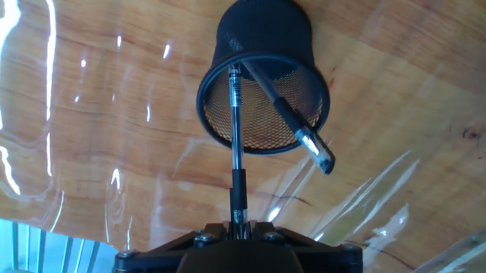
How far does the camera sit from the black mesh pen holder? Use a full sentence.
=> The black mesh pen holder appears at a camera distance of 227mm.
